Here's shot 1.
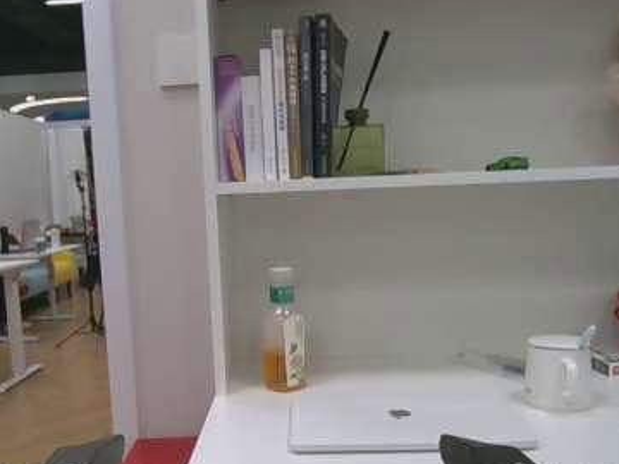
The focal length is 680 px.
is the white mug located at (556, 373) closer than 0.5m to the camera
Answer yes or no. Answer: No
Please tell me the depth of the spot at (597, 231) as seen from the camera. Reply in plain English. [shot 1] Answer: Relative to the camera, the spot at (597, 231) sits at a depth of 1.33m.
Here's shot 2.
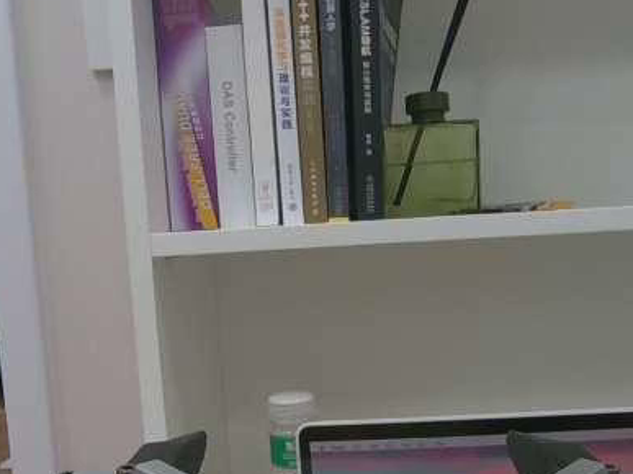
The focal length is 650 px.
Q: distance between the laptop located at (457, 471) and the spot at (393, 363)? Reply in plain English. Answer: A string stretched from the laptop located at (457, 471) to the spot at (393, 363) would measure 0.32m.
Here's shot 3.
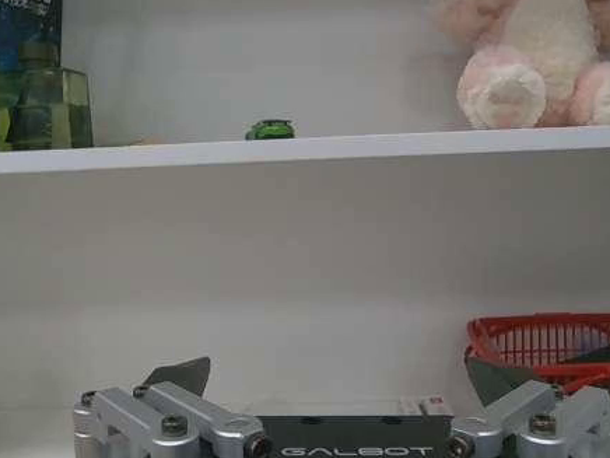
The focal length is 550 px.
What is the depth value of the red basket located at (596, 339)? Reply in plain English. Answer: The red basket located at (596, 339) has a depth from the camera of 0.71m.
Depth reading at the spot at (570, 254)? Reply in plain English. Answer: The distance from the camera to the spot at (570, 254) comes out to 0.71m.
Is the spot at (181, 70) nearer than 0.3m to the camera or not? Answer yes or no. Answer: No
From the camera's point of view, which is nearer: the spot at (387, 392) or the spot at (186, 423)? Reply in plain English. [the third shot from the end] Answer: When the spot at (387, 392) and the spot at (186, 423) are compared by distance to the camera, the closer is the spot at (387, 392).
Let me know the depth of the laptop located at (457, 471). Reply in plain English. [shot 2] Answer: The laptop located at (457, 471) lies at roughly 0.41m from the camera.
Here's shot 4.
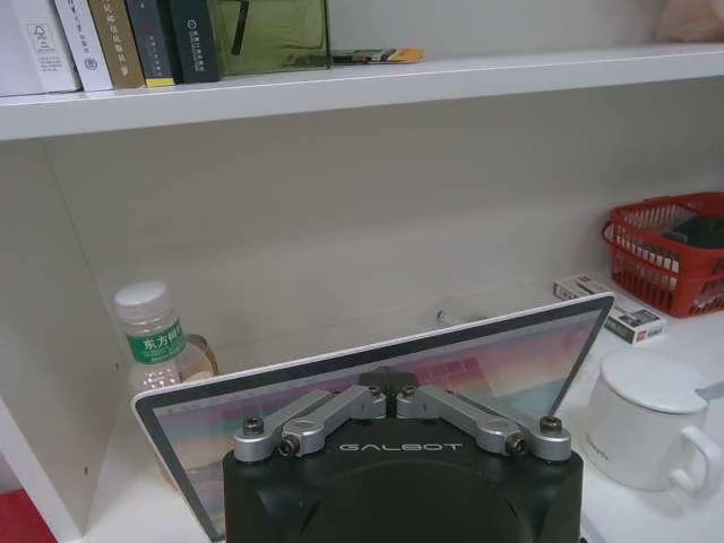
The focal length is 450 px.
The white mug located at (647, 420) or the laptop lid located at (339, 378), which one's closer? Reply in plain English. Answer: Weighing the laptop lid located at (339, 378) against the white mug located at (647, 420) for camera distance, the nearer is the laptop lid.
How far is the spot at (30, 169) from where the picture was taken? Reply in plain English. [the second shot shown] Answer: The spot at (30, 169) is at a depth of 0.76m.
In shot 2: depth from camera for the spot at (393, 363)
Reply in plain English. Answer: Looking through the camera, the spot at (393, 363) is about 0.73m away.
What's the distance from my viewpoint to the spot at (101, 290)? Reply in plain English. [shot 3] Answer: The spot at (101, 290) sits 0.75m from the camera.
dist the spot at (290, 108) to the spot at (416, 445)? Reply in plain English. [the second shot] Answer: Taking depth into account, the spot at (290, 108) and the spot at (416, 445) are 0.29m apart.
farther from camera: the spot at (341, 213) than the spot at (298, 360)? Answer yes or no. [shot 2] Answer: No
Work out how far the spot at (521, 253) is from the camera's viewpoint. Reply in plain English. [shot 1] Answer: The spot at (521, 253) sits 1.33m from the camera.
